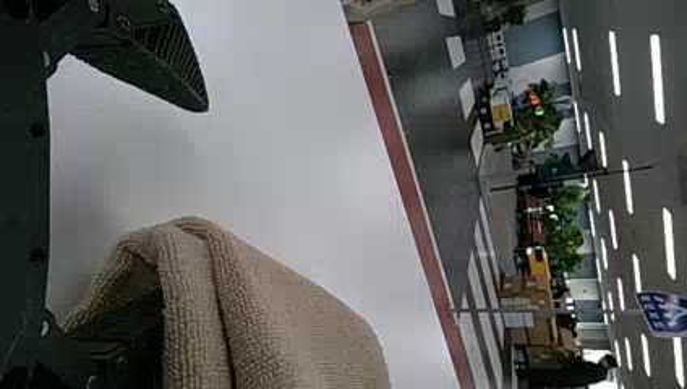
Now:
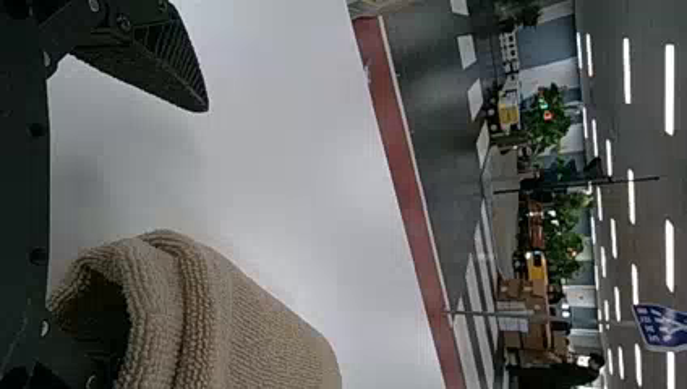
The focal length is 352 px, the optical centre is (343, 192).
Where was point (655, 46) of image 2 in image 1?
[640, 36]
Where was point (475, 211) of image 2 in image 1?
[474, 208]
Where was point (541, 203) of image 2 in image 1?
[539, 198]
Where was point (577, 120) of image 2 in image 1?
[569, 115]
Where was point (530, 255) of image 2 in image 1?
[531, 250]
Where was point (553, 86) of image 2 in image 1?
[543, 82]
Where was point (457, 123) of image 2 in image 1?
[451, 123]
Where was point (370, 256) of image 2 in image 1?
[375, 236]
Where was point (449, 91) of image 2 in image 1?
[441, 91]
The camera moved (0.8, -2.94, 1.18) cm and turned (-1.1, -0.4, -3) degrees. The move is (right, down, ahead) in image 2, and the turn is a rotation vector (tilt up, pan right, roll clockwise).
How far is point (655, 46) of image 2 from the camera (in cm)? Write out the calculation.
Same point in image 1: (640, 36)
Lens distortion: small
With the camera's turn undone = (640, 36) rotated by (1.1, 0.4, 3) degrees = (655, 43)
Parallax in y = 43 - 46 = -3 px, too small to triangulate
Estimated depth ≈ 530.0 cm
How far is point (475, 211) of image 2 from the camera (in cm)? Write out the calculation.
Same point in image 1: (474, 208)
Lens distortion: small
With the camera's turn undone = (474, 208) rotated by (1.1, 0.4, 3) degrees = (476, 208)
Parallax in y = 208 - 211 = -3 px, too small to triangulate
Estimated depth ≈ 551.9 cm
